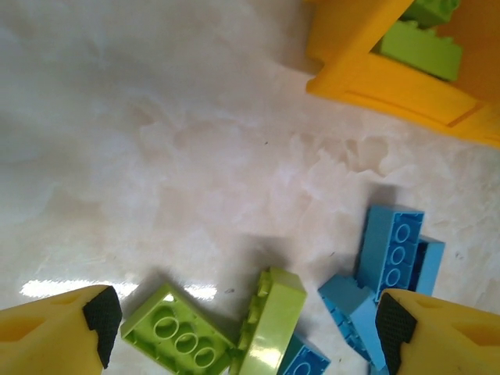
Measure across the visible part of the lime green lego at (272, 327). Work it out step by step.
Real span ≈ 2.5 cm
Endpoints: (247, 318), (291, 334)
Span in the image = √((291 − 247)² + (334 − 318)²) = 47 px
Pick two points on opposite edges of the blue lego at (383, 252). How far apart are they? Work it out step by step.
Real span ≈ 3.6 cm
Endpoints: (362, 248), (414, 259)
Span in the image = √((414 − 362)² + (259 − 248)²) = 53 px
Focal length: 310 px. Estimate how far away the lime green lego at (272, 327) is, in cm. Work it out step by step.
Distance from the camera = focal length × real span ÷ span in the image = 310 × 2.5 ÷ 47 = 16.5 cm
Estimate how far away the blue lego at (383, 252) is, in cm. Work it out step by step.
Distance from the camera = focal length × real span ÷ span in the image = 310 × 3.6 ÷ 53 = 21.1 cm
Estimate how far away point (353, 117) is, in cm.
19.8
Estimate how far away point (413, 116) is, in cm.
17.7
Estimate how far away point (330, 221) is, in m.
0.207
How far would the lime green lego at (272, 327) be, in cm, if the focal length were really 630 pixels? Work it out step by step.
Distance from the camera = focal length × real span ÷ span in the image = 630 × 2.5 ÷ 47 = 33.5 cm
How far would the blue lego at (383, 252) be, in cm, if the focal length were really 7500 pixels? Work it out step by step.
Distance from the camera = focal length × real span ÷ span in the image = 7500 × 3.6 ÷ 53 = 509.4 cm
